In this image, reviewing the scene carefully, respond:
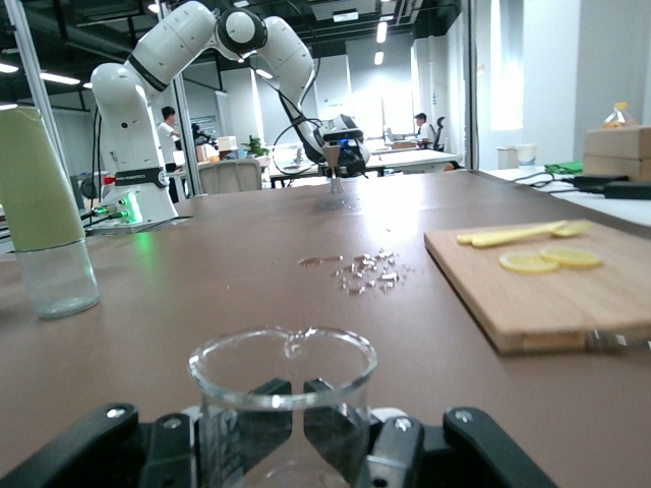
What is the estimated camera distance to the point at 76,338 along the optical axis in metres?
0.40

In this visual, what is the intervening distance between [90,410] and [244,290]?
22.7 centimetres

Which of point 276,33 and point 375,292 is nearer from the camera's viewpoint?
point 375,292

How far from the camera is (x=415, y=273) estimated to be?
0.48m

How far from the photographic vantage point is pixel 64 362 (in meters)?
0.35

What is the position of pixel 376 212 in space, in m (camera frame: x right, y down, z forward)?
(0.110, -0.074, 0.890)

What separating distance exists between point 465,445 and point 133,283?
56.0cm

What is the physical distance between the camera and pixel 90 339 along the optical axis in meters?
0.39

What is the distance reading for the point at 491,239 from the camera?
1.628 ft

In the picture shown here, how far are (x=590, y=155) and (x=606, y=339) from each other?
39.23 inches

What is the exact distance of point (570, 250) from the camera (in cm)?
43.1

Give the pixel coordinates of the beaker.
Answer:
[283,391]

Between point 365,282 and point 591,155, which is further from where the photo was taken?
point 591,155

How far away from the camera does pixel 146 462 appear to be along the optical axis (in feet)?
0.32

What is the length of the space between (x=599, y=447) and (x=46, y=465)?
236mm

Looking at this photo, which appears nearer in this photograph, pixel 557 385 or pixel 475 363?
pixel 557 385

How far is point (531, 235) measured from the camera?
0.50 meters

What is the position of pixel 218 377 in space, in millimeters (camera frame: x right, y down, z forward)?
(-36, 43, 128)
